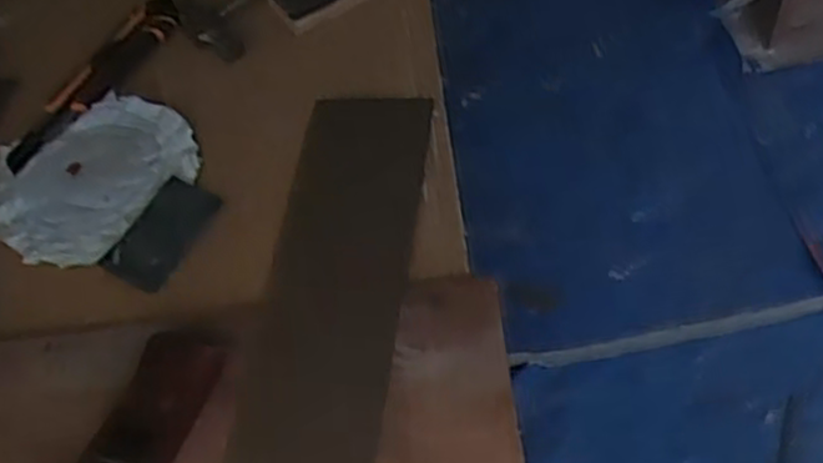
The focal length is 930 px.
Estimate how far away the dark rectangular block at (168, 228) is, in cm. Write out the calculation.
Endpoints: (202, 188), (124, 281)
Real size ≈ 9.8 cm
Size in the image = sqrt((202 - 124)^2 + (281 - 188)^2) = 121 px
Depth = focal length * real size / size in the image = 930 * 9.8 / 121 = 75.3 cm
